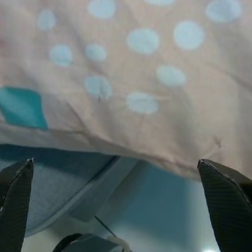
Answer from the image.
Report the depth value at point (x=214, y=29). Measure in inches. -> 5.7 inches.
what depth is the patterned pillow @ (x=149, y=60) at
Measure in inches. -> 5.9 inches.
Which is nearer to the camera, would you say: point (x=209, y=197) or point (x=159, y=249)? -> Point (x=209, y=197).
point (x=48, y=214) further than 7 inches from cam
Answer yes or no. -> Yes.
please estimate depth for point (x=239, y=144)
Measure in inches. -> 5.7 inches.
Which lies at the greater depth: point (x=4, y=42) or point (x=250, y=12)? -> Point (x=4, y=42).
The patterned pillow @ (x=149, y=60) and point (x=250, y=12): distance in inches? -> 2.0 inches.
